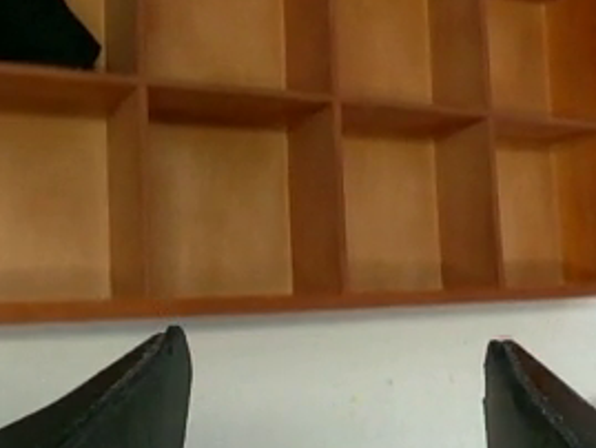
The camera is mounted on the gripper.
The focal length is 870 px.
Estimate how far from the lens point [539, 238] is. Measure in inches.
Roughly 18.4 in
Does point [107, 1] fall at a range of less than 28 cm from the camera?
No
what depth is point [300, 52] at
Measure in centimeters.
Roughly 40.0 cm
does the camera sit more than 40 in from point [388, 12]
No
